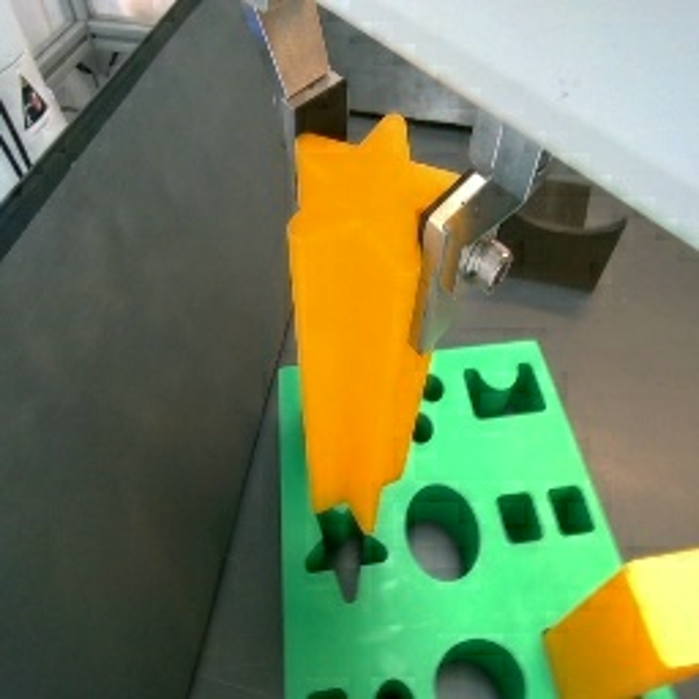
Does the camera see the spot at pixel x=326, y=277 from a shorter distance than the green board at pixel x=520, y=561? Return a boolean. true
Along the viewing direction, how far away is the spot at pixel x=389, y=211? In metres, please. 0.12 metres
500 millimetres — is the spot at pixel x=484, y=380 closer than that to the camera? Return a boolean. true
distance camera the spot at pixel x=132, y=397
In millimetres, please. 304 millimetres
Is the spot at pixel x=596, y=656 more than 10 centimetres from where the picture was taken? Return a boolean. true
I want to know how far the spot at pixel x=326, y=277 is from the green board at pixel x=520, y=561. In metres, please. 0.24 metres
